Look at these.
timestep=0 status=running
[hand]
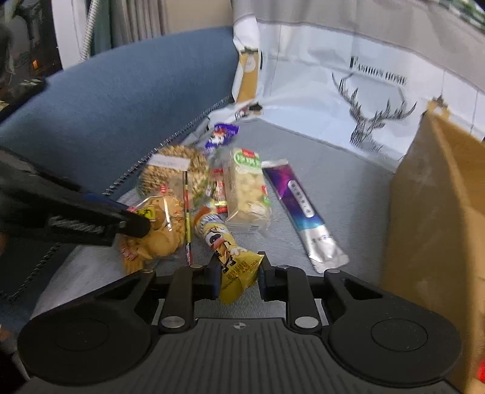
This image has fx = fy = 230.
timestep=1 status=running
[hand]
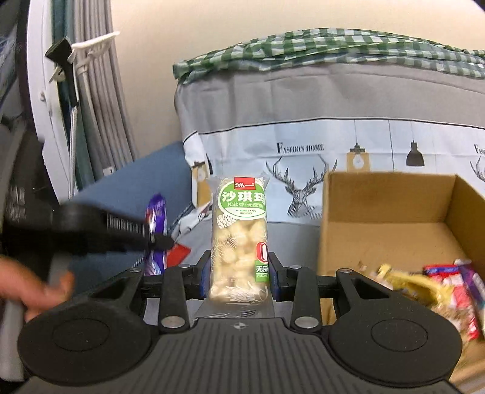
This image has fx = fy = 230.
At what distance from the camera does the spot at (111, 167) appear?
Maybe 731 millimeters.
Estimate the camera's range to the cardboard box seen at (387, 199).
About 350 millimeters from the camera.
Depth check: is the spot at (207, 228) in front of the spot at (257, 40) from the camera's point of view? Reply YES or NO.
YES
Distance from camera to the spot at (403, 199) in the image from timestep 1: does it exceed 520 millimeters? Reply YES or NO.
NO
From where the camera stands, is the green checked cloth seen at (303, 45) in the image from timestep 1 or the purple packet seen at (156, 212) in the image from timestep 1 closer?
The purple packet, it seems.
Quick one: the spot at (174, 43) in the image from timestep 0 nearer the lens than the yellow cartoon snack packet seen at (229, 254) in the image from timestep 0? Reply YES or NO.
NO
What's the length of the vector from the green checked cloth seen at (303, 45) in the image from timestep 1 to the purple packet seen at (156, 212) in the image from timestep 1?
Somewhere around 581 millimeters.
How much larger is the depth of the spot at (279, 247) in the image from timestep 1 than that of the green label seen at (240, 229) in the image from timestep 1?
The spot at (279, 247) in the image from timestep 1 is 271 millimeters farther back.
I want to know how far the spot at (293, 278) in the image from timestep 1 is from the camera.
I'd estimate 96 millimeters.
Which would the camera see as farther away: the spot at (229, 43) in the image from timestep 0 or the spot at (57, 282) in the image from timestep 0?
It's the spot at (229, 43) in the image from timestep 0.
